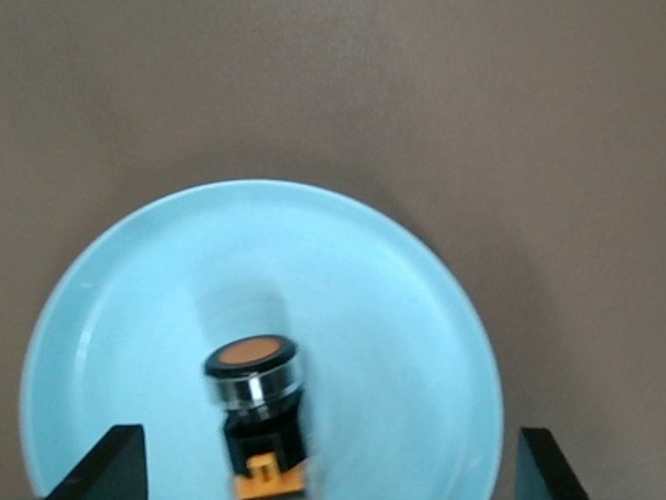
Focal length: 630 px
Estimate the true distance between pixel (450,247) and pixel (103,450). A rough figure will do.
157 mm.

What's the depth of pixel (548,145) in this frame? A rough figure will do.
248 mm.

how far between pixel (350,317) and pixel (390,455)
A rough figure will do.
58 mm.

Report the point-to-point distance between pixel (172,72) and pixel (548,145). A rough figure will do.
156 mm.

